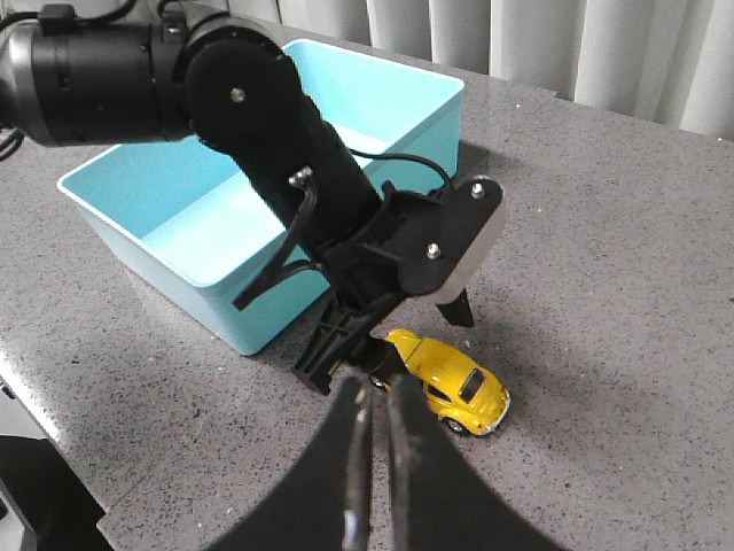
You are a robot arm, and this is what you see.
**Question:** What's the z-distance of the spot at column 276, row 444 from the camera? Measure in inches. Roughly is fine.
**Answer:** I'd estimate 16 inches.

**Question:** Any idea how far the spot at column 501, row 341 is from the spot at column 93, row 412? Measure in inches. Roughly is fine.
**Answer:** They're about 13 inches apart.

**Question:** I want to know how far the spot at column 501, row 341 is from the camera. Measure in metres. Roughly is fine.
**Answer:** That's 0.45 metres.

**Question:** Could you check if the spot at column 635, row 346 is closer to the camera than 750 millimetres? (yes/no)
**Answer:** yes

